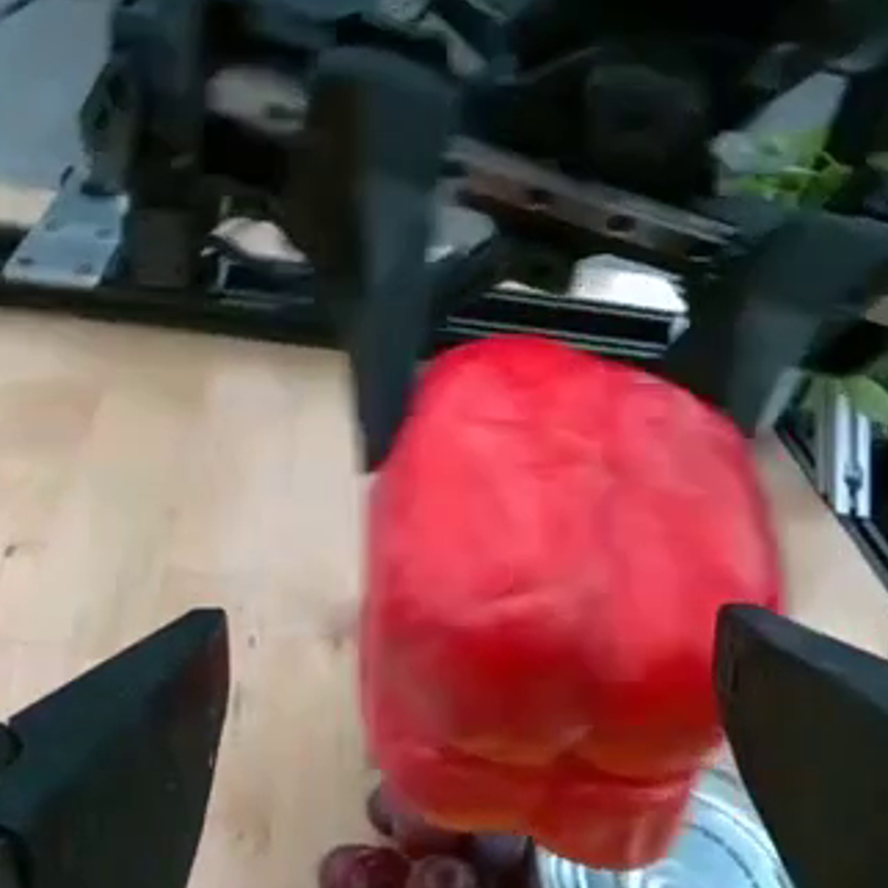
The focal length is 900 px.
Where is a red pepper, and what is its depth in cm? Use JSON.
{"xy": [566, 508], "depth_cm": 13.1}
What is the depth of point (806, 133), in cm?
44.7
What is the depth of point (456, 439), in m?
0.140
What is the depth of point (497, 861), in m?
0.222
